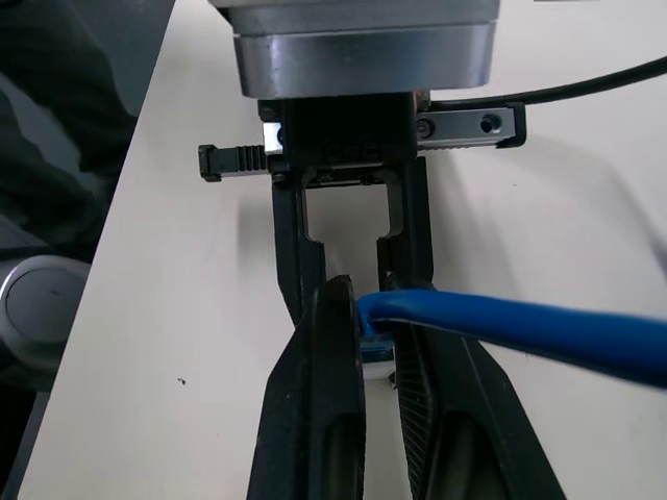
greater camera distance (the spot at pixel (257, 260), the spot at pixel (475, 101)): the spot at pixel (257, 260)
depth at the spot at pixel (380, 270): 13.4 centimetres
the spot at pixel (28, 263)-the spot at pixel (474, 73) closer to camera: the spot at pixel (474, 73)
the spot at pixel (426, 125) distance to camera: 12.4 centimetres
